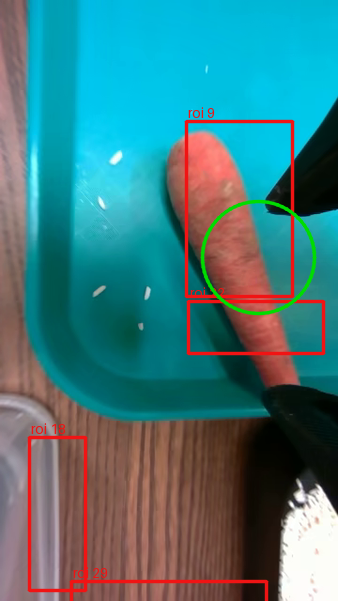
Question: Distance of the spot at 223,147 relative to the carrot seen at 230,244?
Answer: 0.04 metres

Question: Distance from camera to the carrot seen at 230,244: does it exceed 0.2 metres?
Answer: no

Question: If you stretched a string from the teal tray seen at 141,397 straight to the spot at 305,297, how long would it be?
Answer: 0.10 metres

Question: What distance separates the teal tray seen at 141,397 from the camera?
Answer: 0.13 metres

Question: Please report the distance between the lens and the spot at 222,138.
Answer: 0.14 metres

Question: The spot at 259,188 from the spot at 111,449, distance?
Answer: 0.14 metres

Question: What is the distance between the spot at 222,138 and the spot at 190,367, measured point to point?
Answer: 0.11 metres

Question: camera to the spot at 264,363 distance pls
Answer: 0.13 metres

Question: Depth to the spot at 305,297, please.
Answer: 0.16 metres

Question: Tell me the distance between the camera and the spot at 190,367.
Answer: 0.15 metres

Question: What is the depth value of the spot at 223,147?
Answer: 0.12 metres

